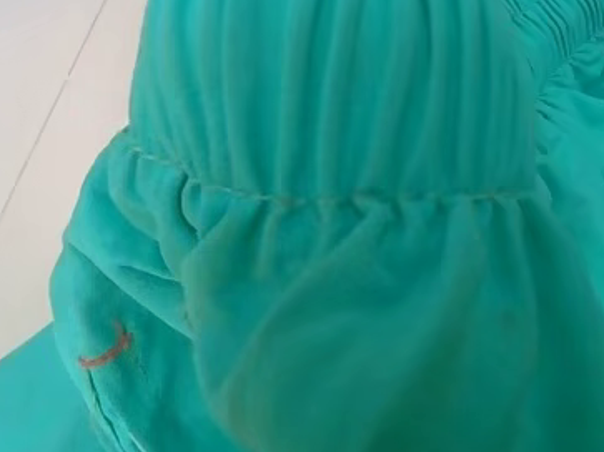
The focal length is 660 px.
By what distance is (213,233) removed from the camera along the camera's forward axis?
71 mm

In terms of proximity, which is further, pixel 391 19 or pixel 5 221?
pixel 5 221

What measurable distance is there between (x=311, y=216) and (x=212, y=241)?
0.01 m

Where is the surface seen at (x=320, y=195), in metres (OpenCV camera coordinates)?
(0.002, -0.003, 0.067)

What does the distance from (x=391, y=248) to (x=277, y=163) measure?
0.01 meters

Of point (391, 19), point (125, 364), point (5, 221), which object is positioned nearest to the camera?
point (391, 19)

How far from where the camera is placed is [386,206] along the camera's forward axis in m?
0.07

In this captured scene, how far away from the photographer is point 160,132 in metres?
0.08

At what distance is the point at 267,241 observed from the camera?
0.220 ft

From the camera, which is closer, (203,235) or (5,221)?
(203,235)

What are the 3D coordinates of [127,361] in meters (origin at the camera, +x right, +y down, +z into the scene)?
(-0.027, 0.021, 0.106)

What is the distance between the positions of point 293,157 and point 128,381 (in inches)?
2.21

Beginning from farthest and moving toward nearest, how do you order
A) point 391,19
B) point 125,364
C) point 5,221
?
point 5,221 → point 125,364 → point 391,19

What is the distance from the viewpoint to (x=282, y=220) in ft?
0.22

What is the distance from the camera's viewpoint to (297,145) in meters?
0.07

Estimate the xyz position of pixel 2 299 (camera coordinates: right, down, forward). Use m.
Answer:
(-0.114, 0.029, 0.266)

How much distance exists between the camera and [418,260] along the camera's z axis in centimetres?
6.3

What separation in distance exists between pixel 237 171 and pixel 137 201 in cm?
2.1

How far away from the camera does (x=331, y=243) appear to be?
65 millimetres

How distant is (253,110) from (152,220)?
0.02 metres

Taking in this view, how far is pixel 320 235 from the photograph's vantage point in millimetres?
66
